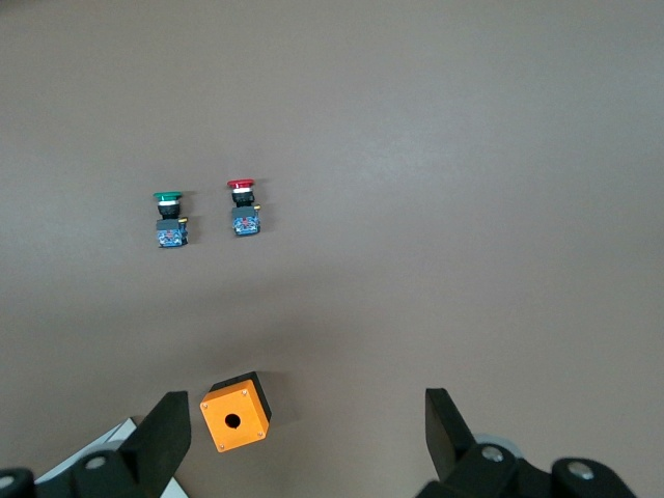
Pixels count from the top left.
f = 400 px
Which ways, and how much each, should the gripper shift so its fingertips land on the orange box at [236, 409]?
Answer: Left: 123 mm; down: 206 mm; forward: 374 mm
